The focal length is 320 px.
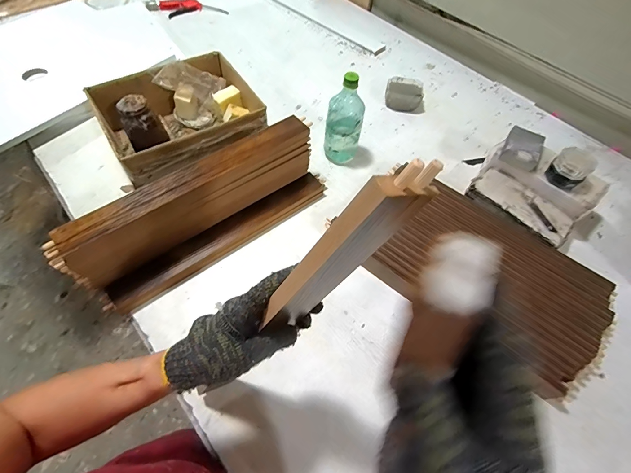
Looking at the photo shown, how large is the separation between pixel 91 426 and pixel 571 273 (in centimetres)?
76.8

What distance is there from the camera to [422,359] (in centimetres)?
13.7

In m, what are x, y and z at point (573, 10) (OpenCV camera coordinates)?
(0.677, -0.593, 0.850)

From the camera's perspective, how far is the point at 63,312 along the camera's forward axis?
1443mm

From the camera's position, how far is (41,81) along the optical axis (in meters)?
1.14

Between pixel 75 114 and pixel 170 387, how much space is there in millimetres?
804

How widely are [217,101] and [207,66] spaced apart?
0.10 meters

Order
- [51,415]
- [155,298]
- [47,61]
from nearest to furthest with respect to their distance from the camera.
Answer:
[51,415]
[155,298]
[47,61]

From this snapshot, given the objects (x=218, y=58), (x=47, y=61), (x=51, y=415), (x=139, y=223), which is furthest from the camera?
(x=47, y=61)

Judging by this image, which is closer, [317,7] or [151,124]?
[151,124]

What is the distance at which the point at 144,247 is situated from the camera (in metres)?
0.56

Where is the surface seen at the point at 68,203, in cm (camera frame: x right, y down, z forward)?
(-53.9, -7.3, 70.5)

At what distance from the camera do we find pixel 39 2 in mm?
1113

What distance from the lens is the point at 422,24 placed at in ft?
3.75

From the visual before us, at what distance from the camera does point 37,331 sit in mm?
1396

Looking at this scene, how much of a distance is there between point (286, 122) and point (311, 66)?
45.9 centimetres

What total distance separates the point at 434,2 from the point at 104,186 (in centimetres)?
115.1

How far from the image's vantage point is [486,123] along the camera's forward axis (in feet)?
3.01

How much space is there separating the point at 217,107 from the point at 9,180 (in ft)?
5.67

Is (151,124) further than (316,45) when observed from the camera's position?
No

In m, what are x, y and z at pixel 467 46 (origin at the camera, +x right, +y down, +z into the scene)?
(0.497, -0.622, 1.059)

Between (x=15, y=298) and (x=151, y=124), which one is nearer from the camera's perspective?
(x=151, y=124)

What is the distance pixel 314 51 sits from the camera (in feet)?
3.42
